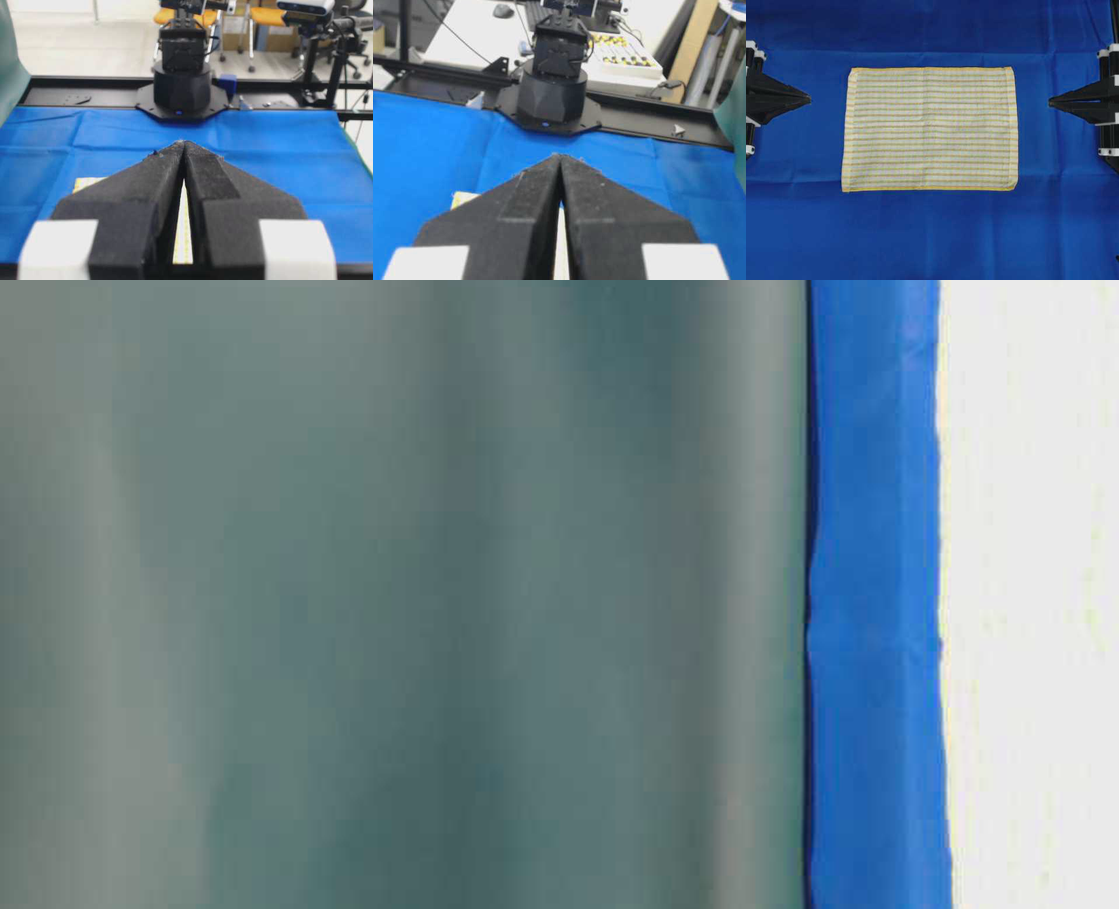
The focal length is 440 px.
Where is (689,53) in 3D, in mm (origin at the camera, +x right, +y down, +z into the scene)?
(799, -530, 2706)

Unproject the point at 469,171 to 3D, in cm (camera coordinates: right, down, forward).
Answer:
(-13.1, 4.6, 64.6)

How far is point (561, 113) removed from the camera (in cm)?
76.4

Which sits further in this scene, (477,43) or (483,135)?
(477,43)

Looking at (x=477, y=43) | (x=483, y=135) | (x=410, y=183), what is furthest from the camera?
(x=477, y=43)

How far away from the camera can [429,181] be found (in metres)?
0.61

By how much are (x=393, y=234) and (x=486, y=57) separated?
652mm

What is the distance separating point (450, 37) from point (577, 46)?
1.953ft

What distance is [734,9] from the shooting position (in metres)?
2.45

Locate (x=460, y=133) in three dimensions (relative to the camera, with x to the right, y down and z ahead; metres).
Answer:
(-0.165, -0.011, 0.737)

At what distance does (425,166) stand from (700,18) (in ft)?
7.71

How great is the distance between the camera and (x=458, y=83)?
924 millimetres

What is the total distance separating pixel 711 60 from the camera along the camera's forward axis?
9.123 ft

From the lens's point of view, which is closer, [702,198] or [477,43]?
[702,198]

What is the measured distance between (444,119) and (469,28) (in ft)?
1.88

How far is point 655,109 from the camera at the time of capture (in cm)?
94.5

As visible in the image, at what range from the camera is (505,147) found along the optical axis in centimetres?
72.3

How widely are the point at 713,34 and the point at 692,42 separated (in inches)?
7.23

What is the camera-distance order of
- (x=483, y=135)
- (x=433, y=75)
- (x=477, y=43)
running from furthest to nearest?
(x=477, y=43)
(x=433, y=75)
(x=483, y=135)

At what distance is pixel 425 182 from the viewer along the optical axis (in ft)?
2.00

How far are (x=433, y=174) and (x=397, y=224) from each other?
112 mm

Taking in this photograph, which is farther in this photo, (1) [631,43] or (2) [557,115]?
(1) [631,43]

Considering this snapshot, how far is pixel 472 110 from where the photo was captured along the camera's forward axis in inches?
31.95
